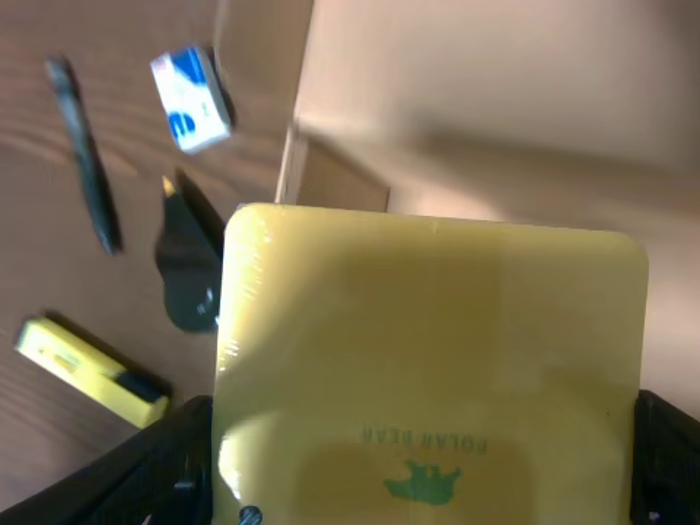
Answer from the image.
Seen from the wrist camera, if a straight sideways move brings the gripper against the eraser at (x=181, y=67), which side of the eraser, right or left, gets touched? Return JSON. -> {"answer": "right"}
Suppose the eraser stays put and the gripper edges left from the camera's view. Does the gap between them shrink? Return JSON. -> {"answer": "yes"}
